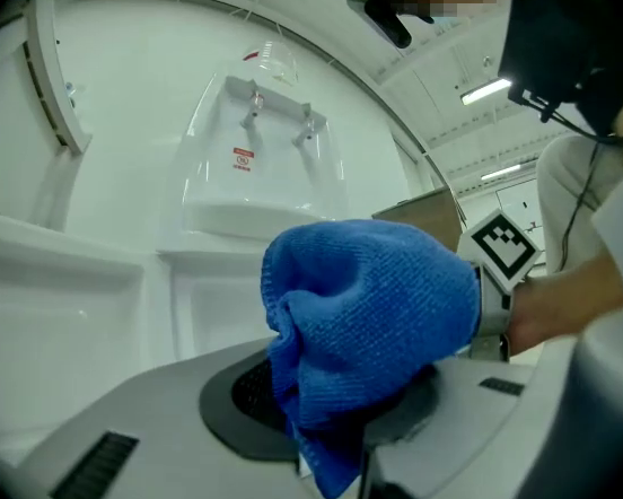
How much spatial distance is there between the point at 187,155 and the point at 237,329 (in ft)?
0.798

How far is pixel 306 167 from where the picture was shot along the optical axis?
32.8cm

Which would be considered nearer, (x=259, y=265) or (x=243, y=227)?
(x=243, y=227)

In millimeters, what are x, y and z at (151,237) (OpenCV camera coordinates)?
(-170, -13, 142)

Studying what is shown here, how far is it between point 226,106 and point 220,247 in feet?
0.914

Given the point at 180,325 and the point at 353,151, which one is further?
the point at 353,151

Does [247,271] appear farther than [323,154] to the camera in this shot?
No

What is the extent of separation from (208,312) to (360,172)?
1191 millimetres

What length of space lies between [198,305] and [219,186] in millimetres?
166

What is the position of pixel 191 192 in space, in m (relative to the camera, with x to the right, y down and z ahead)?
(-0.146, -0.070, 0.176)

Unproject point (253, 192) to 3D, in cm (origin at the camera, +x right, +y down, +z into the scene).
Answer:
(-9.0, -8.9, 25.0)

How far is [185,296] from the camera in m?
0.177

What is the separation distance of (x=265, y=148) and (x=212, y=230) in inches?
7.80

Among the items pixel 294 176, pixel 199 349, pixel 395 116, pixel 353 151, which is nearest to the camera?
pixel 199 349

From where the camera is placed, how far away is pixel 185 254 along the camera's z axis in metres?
0.160

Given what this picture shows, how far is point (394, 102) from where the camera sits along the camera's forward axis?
2083 mm

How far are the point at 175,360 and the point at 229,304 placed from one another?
98 mm

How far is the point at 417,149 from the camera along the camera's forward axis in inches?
112.75

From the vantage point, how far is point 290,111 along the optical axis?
0.322 meters

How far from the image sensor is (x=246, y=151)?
255mm

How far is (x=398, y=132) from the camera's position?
2.476 metres

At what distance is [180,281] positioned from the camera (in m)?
0.174

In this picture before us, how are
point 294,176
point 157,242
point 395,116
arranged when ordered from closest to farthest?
point 157,242 → point 294,176 → point 395,116
